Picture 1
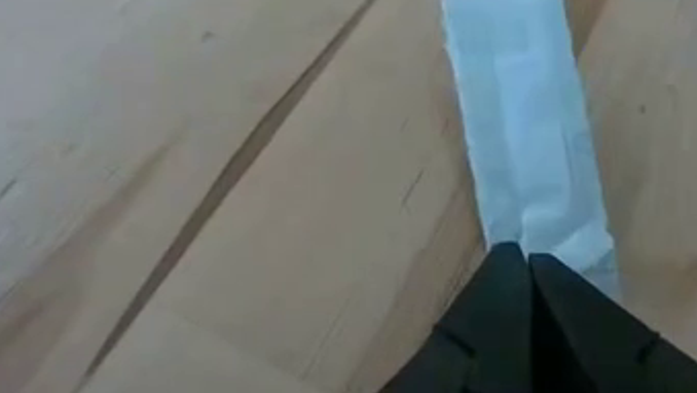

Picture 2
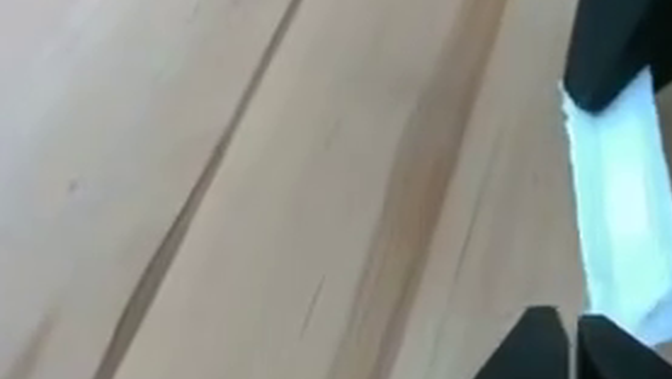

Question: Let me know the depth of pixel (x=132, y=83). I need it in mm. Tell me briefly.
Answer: Depth: 170 mm.

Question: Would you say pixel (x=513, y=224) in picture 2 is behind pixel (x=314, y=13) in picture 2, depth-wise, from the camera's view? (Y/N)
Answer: N

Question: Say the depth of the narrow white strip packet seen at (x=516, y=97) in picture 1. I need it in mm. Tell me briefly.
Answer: That's 109 mm.

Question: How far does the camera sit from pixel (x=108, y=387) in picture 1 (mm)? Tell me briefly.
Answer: It's 94 mm away.

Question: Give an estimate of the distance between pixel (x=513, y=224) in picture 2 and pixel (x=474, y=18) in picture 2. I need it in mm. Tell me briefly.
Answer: About 53 mm, straight-line.

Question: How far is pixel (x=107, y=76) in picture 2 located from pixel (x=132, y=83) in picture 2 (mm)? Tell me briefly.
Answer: Around 5 mm.

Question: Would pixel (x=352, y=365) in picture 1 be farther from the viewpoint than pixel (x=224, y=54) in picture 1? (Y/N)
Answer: N

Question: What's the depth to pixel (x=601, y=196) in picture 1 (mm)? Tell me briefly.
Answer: About 103 mm.

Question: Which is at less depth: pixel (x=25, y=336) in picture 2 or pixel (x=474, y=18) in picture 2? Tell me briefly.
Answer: Pixel (x=25, y=336) in picture 2 is closer to the camera.

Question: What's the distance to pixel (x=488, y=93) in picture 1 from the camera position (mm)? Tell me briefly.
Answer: I'd estimate 111 mm.

